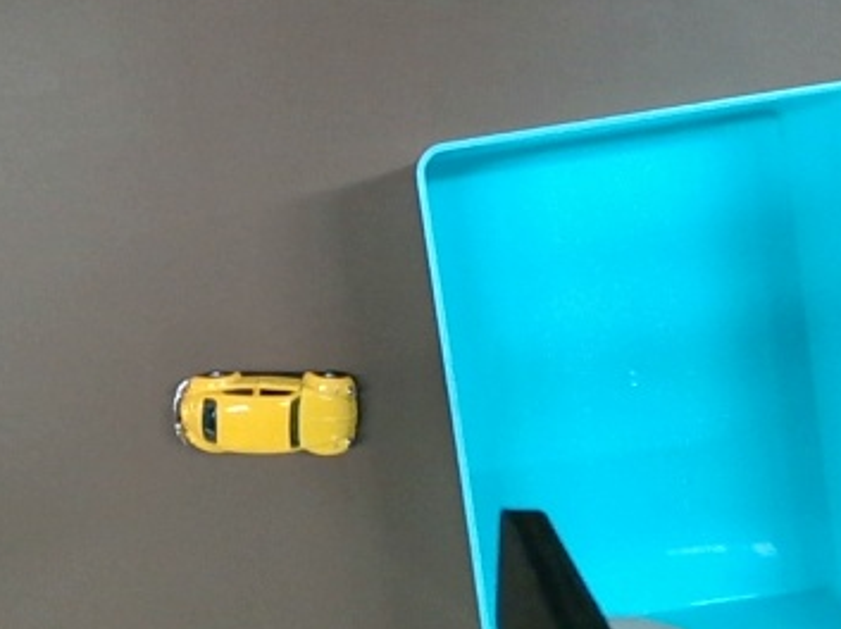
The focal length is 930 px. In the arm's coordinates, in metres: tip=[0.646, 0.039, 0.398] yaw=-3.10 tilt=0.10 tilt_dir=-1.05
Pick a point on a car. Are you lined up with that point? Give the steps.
Car: at (234, 410)
Going straight down, the gripper lands at: (305, 276)
Offset right in the picture ≈ -0.042 m
Offset up in the picture ≈ -0.074 m
Picture right, in the arm's axes = (cos(yaw), sin(yaw)) = (cos(-3.10), sin(-3.10)) = (-0.999, -0.042)
Picture up, in the arm's axes = (-sin(yaw), cos(yaw)) = (0.042, -0.999)
Move = offset right × picture right + offset up × picture up = -0.042 × (-0.999, -0.042) + (-0.074) × (0.042, -0.999) = (0.039, 0.076) m
New position = tip + move = (0.646, 0.039) + (0.039, 0.076) = (0.685, 0.115) m
Distance to move = √(0.039² + 0.076²) = 0.085 m
Lined up (within 0.02 m)? 0.085 ≥ 0.02, so no
